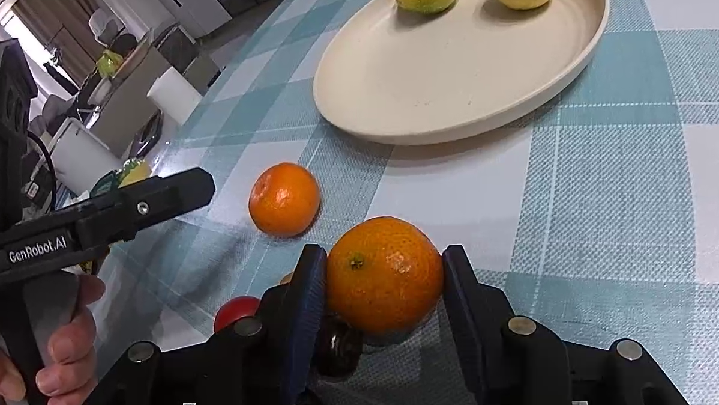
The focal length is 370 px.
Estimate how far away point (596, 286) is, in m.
0.11
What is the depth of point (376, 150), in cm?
21.6
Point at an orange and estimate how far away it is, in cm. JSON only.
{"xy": [383, 267], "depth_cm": 10.9}
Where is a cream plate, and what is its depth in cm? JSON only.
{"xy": [397, 77], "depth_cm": 24.4}
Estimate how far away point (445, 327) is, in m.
0.13
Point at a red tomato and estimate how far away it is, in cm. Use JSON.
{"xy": [243, 306], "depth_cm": 15.1}
